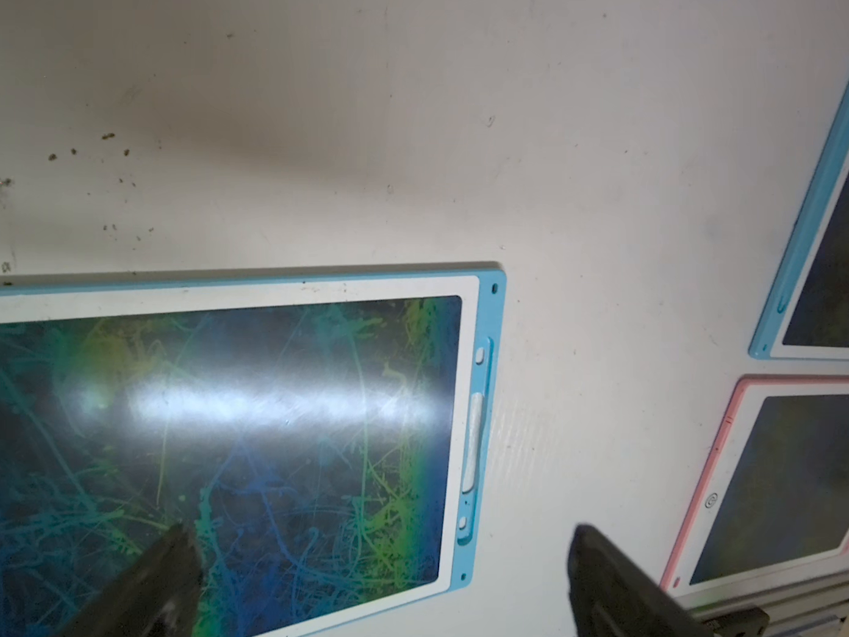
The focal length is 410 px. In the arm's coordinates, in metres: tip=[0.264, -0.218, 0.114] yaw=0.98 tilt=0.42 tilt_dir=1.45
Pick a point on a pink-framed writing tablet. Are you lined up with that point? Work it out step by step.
Pink-framed writing tablet: pixel (815, 440)
Going straight down, the gripper lands at: (302, 374)
Offset right in the image ≈ 0.419 m
Offset up in the image ≈ -0.117 m
Image right, in the arm's axes = (cos(yaw), sin(yaw)) = (cos(0.98), sin(0.98)) = (0.557, 0.830)
Image up, in the arm's axes = (-sin(yaw), cos(yaw)) = (-0.830, 0.557)
Move = offset right * image right + offset up * image up = 0.419 * (0.557, 0.830) + (-0.117) * (-0.830, 0.557) = (0.330, 0.283) m
Target = tip + move = (0.264, -0.218) + (0.330, 0.283) = (0.594, 0.065) m
Length of the move = sqrt(0.330^2 + 0.283^2) = 0.435 m
Lined up (within 0.02 m)? 0.435 >= 0.02, so no
